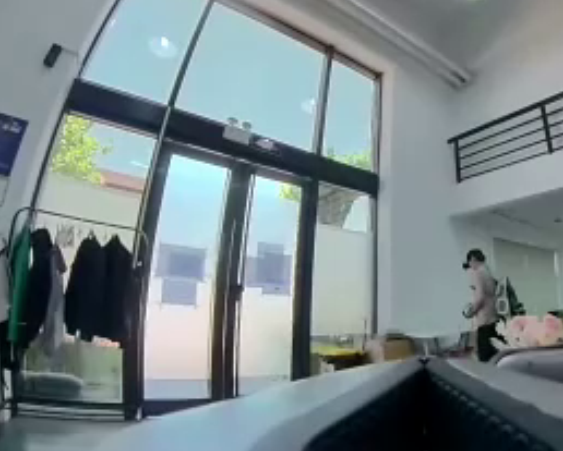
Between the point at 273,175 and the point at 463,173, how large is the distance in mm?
2778

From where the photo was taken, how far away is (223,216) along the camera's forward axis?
334.1cm

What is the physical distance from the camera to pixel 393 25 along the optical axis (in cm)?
370.9

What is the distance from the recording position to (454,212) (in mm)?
4229

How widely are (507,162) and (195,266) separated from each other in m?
3.925

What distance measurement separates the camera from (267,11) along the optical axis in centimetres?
371.8

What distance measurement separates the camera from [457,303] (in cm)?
408.2

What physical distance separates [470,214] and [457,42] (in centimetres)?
274.2

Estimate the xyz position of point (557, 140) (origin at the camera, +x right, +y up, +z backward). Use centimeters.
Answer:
(325.4, 105.9, -293.7)

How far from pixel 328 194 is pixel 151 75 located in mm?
2190

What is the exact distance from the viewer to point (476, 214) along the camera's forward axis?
4.149 meters

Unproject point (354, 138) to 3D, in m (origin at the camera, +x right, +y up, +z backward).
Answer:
(0.873, 1.110, -4.057)

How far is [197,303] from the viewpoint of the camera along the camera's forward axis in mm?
3171

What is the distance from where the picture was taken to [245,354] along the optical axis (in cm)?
327.9

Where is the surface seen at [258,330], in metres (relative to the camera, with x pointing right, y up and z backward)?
(-0.255, -1.021, -3.363)

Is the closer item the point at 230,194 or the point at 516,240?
the point at 230,194

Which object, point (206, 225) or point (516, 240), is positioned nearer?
point (206, 225)

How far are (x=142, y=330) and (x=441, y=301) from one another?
11.209ft

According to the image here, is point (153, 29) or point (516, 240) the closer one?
point (153, 29)

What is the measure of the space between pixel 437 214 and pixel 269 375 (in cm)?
289.8

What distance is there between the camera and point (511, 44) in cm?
357.3
